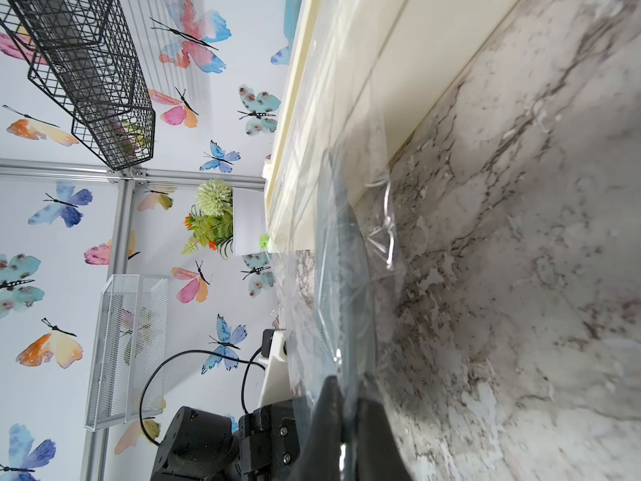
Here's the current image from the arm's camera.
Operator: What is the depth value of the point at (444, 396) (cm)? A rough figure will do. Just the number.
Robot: 17
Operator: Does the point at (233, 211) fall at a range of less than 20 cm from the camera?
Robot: no
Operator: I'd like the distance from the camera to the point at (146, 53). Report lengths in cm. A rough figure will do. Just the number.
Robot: 52
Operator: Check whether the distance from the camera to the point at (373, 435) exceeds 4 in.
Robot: no
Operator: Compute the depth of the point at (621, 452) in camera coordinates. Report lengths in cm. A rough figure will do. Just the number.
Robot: 9
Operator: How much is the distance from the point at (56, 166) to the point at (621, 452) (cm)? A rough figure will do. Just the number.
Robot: 106
